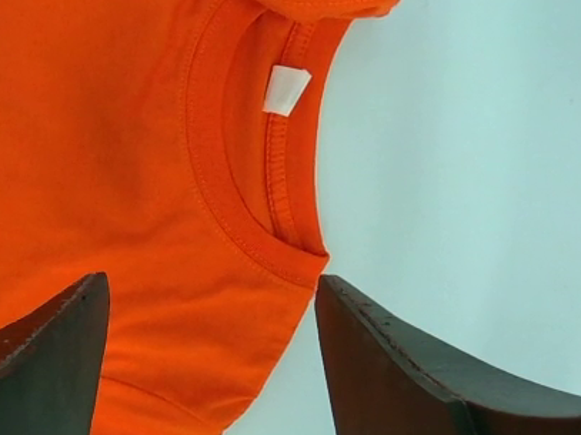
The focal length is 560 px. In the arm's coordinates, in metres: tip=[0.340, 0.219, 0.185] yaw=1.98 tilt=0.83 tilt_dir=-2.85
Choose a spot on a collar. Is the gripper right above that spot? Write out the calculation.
Collar: pixel (244, 164)
Going straight down, the gripper lands at: (180, 236)
Offset right in the image ≈ 0.035 m
Offset up in the image ≈ 0.038 m
Image right, in the arm's axes = (cos(yaw), sin(yaw)) = (cos(1.98), sin(1.98)) = (-0.398, 0.917)
Image up, in the arm's axes = (-sin(yaw), cos(yaw)) = (-0.917, -0.398)
Move = offset right × image right + offset up × image up = 0.035 × (-0.398, 0.917) + 0.038 × (-0.917, -0.398) = (-0.049, 0.017) m
Target = tip + move = (0.340, 0.219) + (-0.049, 0.017) = (0.291, 0.236) m
Length of the move = √((-0.049)² + 0.017²) = 0.052 m
Lined up (within 0.02 m)? 0.052 ≥ 0.02, so no
